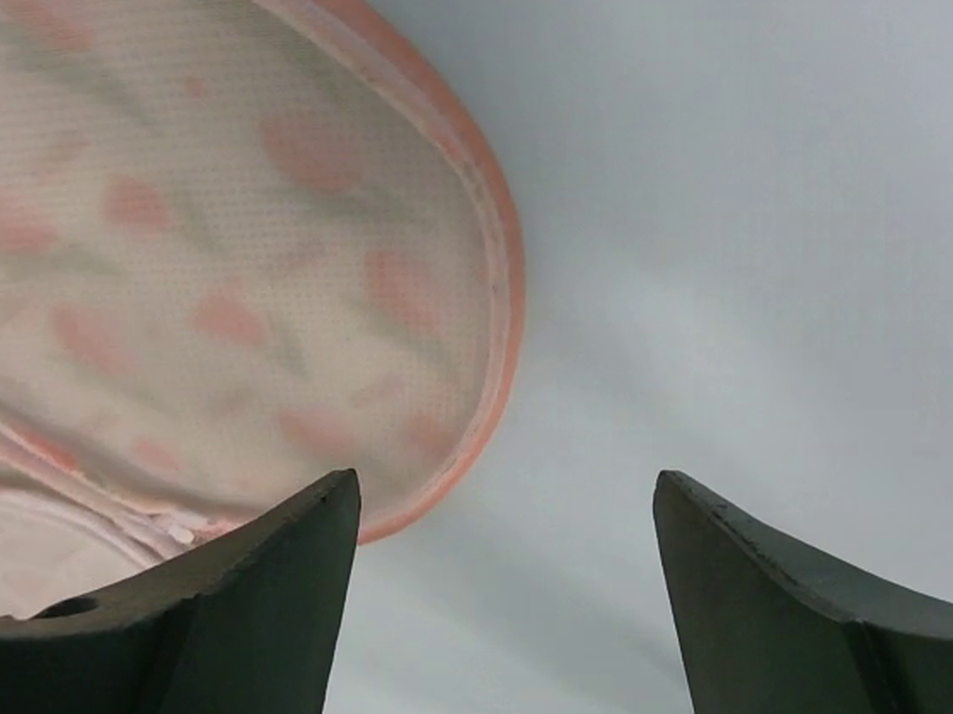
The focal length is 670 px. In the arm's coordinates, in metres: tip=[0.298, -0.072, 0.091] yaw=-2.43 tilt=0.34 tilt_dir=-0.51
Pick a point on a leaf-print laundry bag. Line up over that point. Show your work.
Leaf-print laundry bag: at (239, 247)
Where the gripper would land: (529, 308)
Error right in the image ~ -0.094 m
Error up in the image ~ 0.019 m
Image right, in the arm's axes = (cos(yaw), sin(yaw)) = (cos(-2.43), sin(-2.43)) = (-0.757, -0.653)
Image up, in the arm's axes = (-sin(yaw), cos(yaw)) = (0.653, -0.757)
Move = error right * image right + error up * image up = -0.094 * (-0.757, -0.653) + 0.019 * (0.653, -0.757) = (0.084, 0.047) m
Goal = tip + move = (0.298, -0.072) + (0.084, 0.047) = (0.382, -0.025) m
Distance to move = sqrt(0.084**2 + 0.047**2) = 0.096 m
Already lined up (within 0.02 m)? 0.096 >= 0.02, so no
